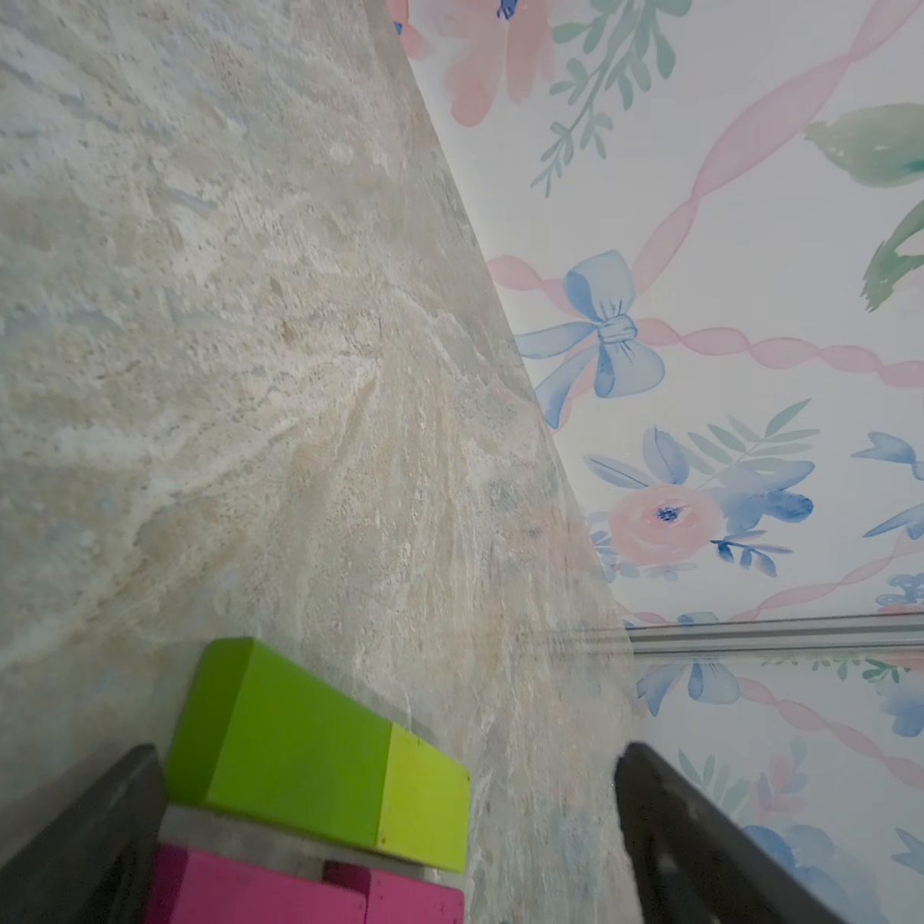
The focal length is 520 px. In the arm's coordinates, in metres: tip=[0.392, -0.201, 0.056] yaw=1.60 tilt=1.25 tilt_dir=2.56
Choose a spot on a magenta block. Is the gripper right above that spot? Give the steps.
Magenta block: at (289, 887)
Going straight down, the gripper lands at: (275, 758)
Gap right in the picture ≈ 0.007 m
Gap up in the picture ≈ -0.022 m
Picture right, in the arm's axes = (cos(yaw), sin(yaw)) = (cos(1.60), sin(1.60)) = (-0.029, 1.000)
Picture up, in the arm's axes = (-sin(yaw), cos(yaw)) = (-1.000, -0.029)
Move = gap right * picture right + gap up * picture up = 0.007 * (-0.029, 1.000) + (-0.022) * (-1.000, -0.029) = (0.022, 0.008) m
Goal = tip + move = (0.392, -0.201) + (0.022, 0.008) = (0.414, -0.193) m
Length of the move = sqrt(0.022^2 + 0.008^2) = 0.023 m
Lined up (within 0.02 m)? 0.023 >= 0.02, so no
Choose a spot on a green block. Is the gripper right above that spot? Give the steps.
Green block: at (317, 768)
Going straight down, the gripper lands at: (275, 758)
Gap right in the picture ≈ 0.014 m
Gap up in the picture ≈ -0.002 m
Picture right, in the arm's axes = (cos(yaw), sin(yaw)) = (cos(1.60), sin(1.60)) = (-0.029, 1.000)
Picture up, in the arm's axes = (-sin(yaw), cos(yaw)) = (-1.000, -0.029)
Move = gap right * picture right + gap up * picture up = 0.014 * (-0.029, 1.000) + (-0.002) * (-1.000, -0.029) = (0.002, 0.014) m
Goal = tip + move = (0.392, -0.201) + (0.002, 0.014) = (0.394, -0.187) m
Length of the move = sqrt(0.002^2 + 0.014^2) = 0.014 m
Lined up (within 0.02 m)? 0.014 < 0.02, so yes
